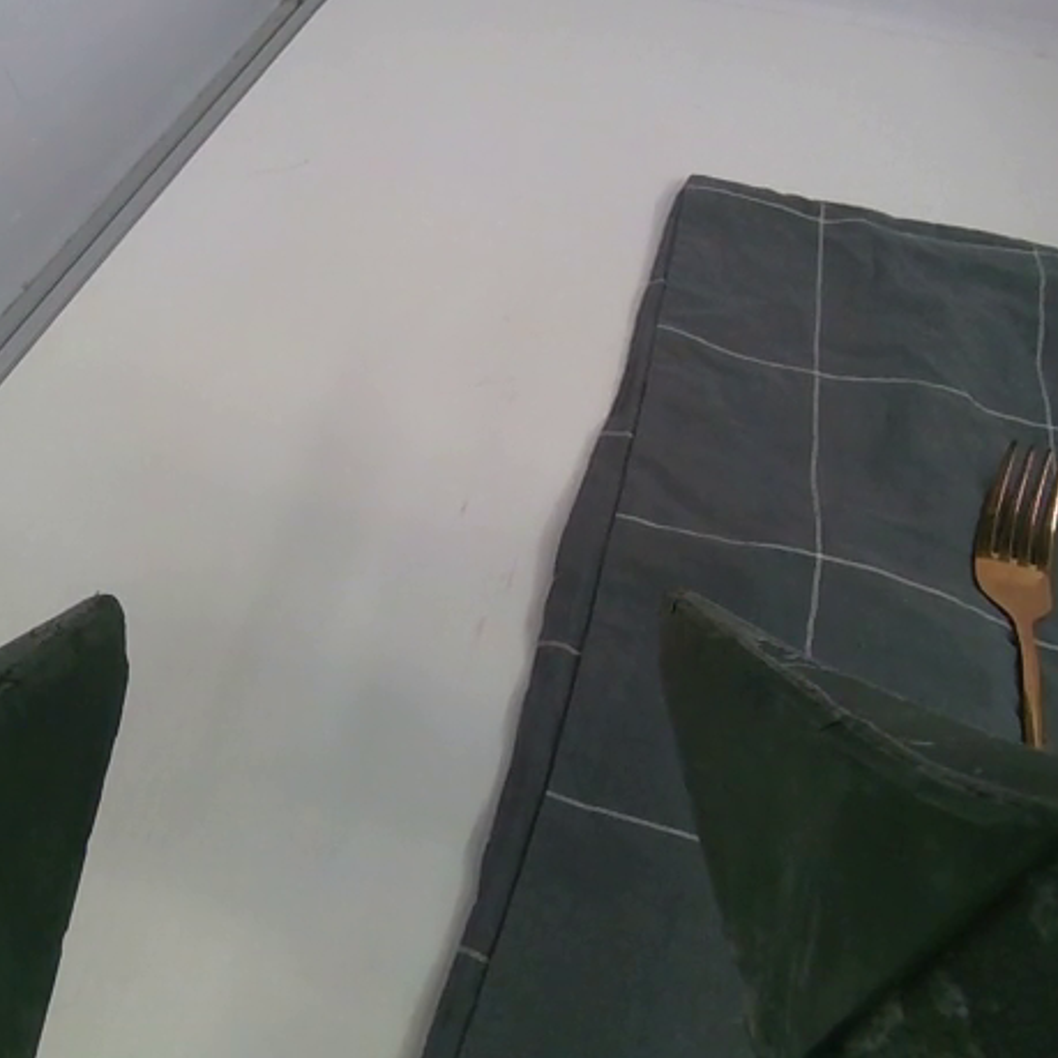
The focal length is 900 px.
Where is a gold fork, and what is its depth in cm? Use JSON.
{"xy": [1019, 512], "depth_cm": 29.8}
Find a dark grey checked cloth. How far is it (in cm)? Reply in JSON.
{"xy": [840, 367], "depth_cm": 33.9}
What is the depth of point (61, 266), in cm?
43.9
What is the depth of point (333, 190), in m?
0.408
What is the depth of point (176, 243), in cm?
38.5
